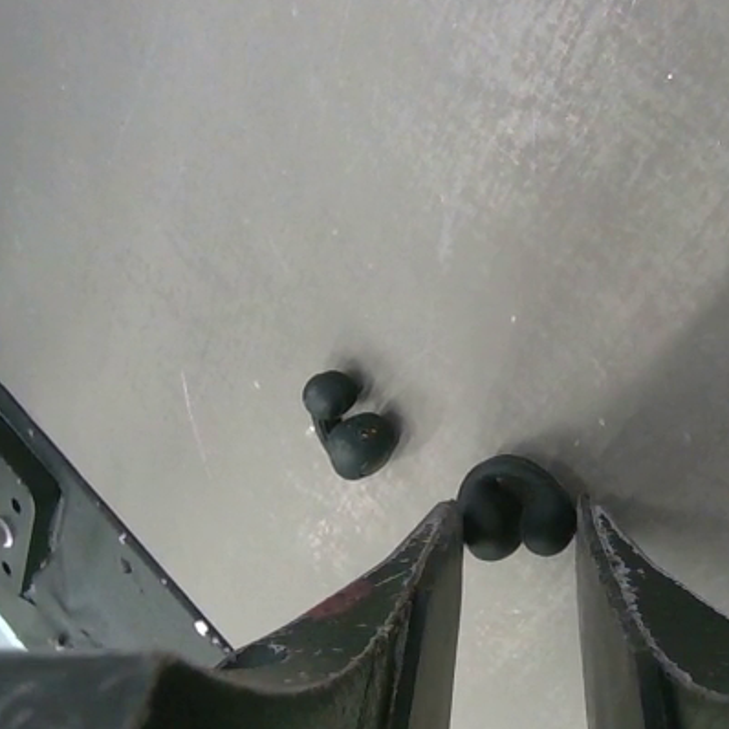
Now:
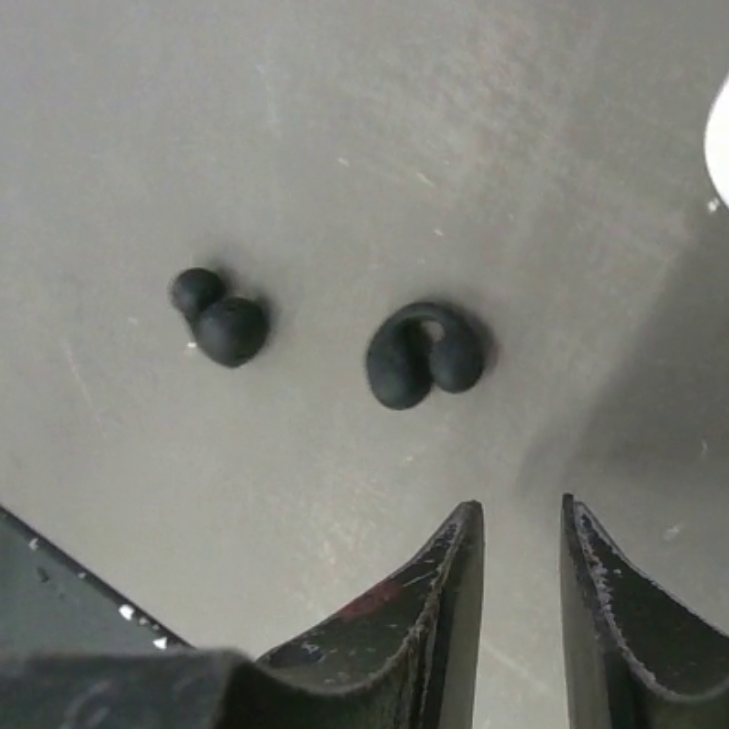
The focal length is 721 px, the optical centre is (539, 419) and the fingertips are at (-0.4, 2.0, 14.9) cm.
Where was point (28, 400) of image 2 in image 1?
[137, 414]
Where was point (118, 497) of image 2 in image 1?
[210, 529]
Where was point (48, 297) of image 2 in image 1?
[173, 332]
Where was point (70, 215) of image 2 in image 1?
[209, 264]
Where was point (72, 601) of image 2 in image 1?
[151, 600]
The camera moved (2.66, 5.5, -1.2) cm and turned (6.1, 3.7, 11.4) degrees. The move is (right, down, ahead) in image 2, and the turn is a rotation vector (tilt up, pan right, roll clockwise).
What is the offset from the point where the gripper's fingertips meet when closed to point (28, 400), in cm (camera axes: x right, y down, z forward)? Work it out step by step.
Same point in image 1: (137, 414)
Lens distortion: small
Corrected for the turn = (137, 414) rotated by (-6.1, -3.7, -11.4) degrees = (84, 581)
Shift in y = 581 - 400 = 181 px
Pixels from centre = 581 - 419 = 162 px
Depth = (focal length × move down - pixels from centre × move ahead) / shift = (721 × 5.5 - 162 × (-1.2)) / 181 = (3965.5 - (-194.4)) / 181 = 4159.9 / 181 = 23.0 cm
Right of the camera ≈ -16.6 cm
Down from the camera ≈ -0.6 cm
Offset = (right, down, depth) - fingertips = (-16.6, -0.6, 23.0) - (-0.4, 2.0, 14.9) = (-16.2, -2.6, 8.1) cm
Would the fingertips close on that exact spot? no
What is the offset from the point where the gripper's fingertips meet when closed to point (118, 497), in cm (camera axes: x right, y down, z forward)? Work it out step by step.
Same point in image 1: (210, 529)
Lens distortion: small
Corrected for the turn = (210, 529) rotated by (-6.1, -3.7, -11.4) degrees = (180, 686)
Shift in y = 686 - 497 = 189 px
Pixels from centre = 686 - 419 = 267 px
Depth = (focal length × move down - pixels from centre × move ahead) / shift = (721 × 5.5 - 267 × (-1.2)) / 189 = (3965.5 - (-320.4)) / 189 = 4285.9 / 189 = 22.7 cm
Right of the camera ≈ -13.5 cm
Down from the camera ≈ 2.5 cm
Offset = (right, down, depth) - fingertips = (-13.5, 2.5, 22.7) - (-0.4, 2.0, 14.9) = (-13.1, 0.5, 7.8) cm
Would the fingertips close on that exact spot? no
